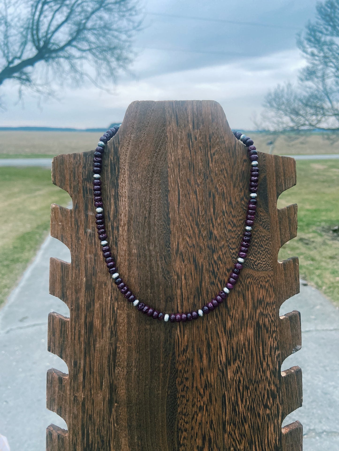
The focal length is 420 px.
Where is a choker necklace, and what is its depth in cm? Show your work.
Pixel: (110, 258)
Edges: (95, 216), (246, 254)
Apparent size = √((246 − 95)² + (254 − 216)²) = 156 px
True size ≈ 12.1 cm
Depth = focal length × true size ÷ apparent size = 420 × 12.1 ÷ 156 = 32.6 cm
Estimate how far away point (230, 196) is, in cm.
33.1
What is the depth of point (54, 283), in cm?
34.2
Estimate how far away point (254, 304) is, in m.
0.334
